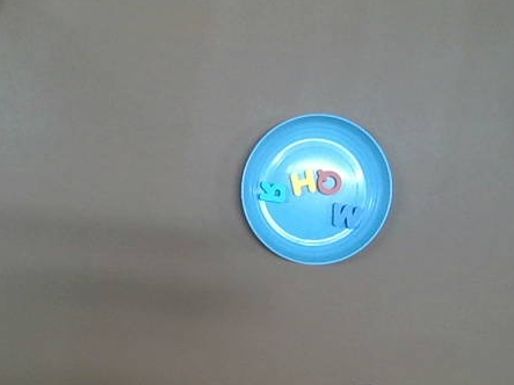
- Is the breadth of the blue plate seen at (316, 184) smaller than 0.095 m? Reply YES or NO.
- NO
- Please report the distance between the lens and the blue plate seen at (316, 184).
- about 0.603 m
